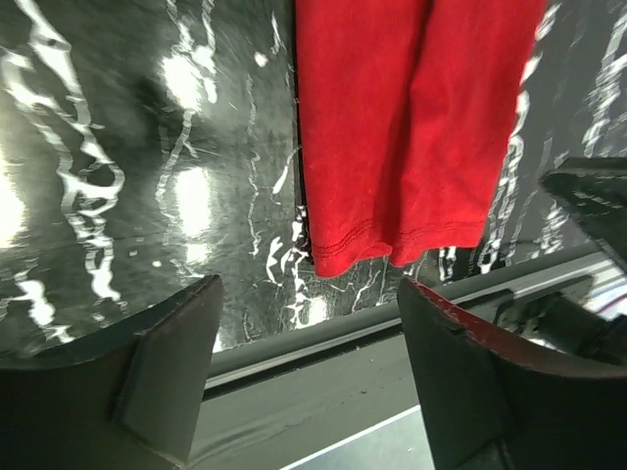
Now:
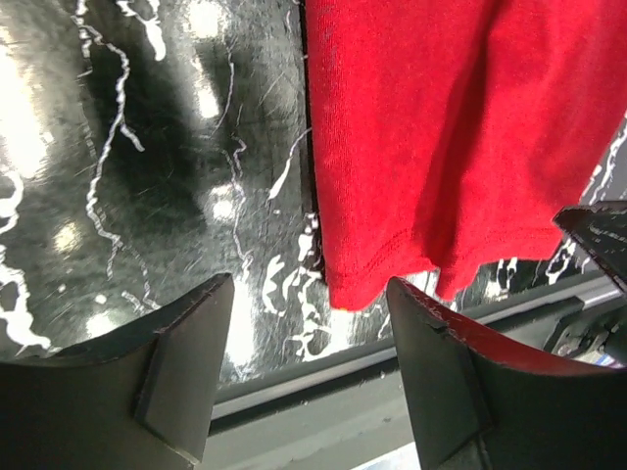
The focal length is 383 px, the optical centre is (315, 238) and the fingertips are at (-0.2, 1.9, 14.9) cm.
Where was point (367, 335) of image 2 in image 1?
[344, 308]
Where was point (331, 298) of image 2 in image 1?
[317, 268]
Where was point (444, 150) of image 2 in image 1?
[389, 163]
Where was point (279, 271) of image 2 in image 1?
[279, 249]
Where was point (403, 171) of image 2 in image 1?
[362, 176]
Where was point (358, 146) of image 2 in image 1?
[332, 156]
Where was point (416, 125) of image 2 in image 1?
[369, 145]
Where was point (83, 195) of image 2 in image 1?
[155, 185]
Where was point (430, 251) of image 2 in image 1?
[385, 235]
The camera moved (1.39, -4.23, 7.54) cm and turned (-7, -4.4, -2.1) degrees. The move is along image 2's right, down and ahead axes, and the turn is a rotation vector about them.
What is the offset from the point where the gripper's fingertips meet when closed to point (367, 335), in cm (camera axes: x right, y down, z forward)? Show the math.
Match in image 1: (344, 308)
Lens distortion: small
Corrected for the turn = (344, 308) rotated by (7, 4.4, 2.1) degrees = (371, 262)
Parallax in y = 262 - 335 = -73 px
Pixels from centre = 262 - 238 = 24 px
Depth = (focal length · move down - pixels from centre · move ahead) / parallax = (383 · (-4.23) - 24 · 7.54) / (-73) = (-1620.09 - 180.96) / (-73) = -1801.05 / (-73) = 24.7 cm
Right of the camera = (x - centre x) · depth / focal length = (367 - 315) · 24.7 / 383 = 3.4 cm
Down from the camera = (y - centre y) · depth / focal length = (335 - 238) · 24.7 / 383 = 6.3 cm
Offset = (right, down, depth) - fingertips = (3.4, 6.3, 24.7) - (-0.2, 1.9, 14.9) = (3.6, 4.4, 9.8) cm
Between the fingers? no
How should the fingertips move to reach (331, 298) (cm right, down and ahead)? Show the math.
Match in image 1: (317, 268)
Lens distortion: small
Corrected for the turn = (317, 268) rotated by (7, 4.4, 2.1) degrees = (346, 222)
Parallax in y = 222 - 298 = -76 px
Pixels from centre = 222 - 238 = -16 px
Depth = (focal length · move down - pixels from centre · move ahead) / parallax = (383 · (-4.23) - (-16) · 7.54) / (-76) = (-1620.09 - (-120.64)) / (-76) = -1499.45 / (-76) = 19.7 cm
Right of the camera = (x - centre x) · depth / focal length = (331 - 315) · 19.7 / 383 = 0.8 cm
Down from the camera = (y - centre y) · depth / focal length = (298 - 238) · 19.7 / 383 = 3.1 cm
Offset = (right, down, depth) - fingertips = (0.8, 3.1, 19.7) - (-0.2, 1.9, 14.9) = (1.0, 1.2, 4.8) cm
Between the fingers? no
